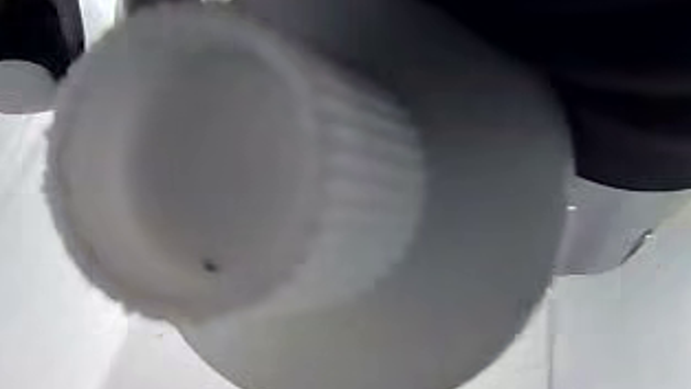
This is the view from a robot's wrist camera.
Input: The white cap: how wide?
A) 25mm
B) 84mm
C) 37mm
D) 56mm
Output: D
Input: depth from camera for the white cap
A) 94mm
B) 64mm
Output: B
